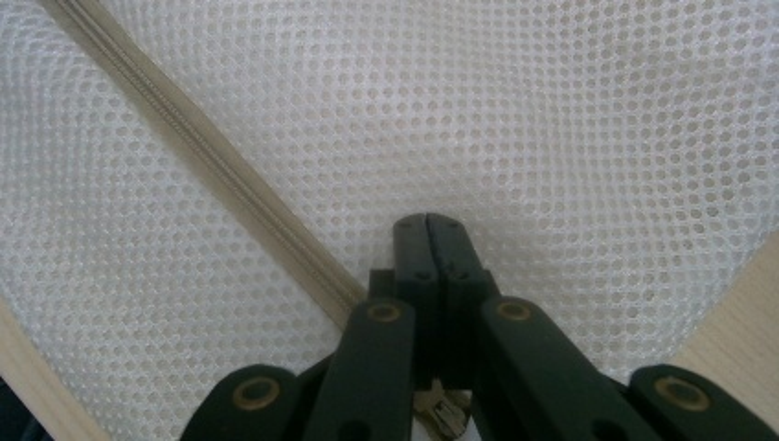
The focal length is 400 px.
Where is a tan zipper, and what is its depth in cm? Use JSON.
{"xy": [250, 197], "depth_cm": 10.0}
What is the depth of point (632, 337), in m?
0.09
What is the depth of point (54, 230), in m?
0.12
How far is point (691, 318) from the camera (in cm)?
10.7
